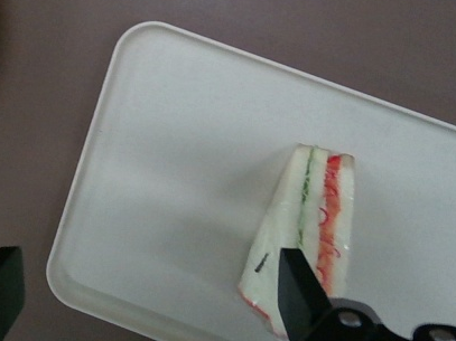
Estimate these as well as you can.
wrist frame vert delta from the gripper's centerline to the tray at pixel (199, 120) (inches): up by 0.5
the tray L-R distance from jaws (inches): right by 1.0
end effector to the tray axial (inches): 8.2
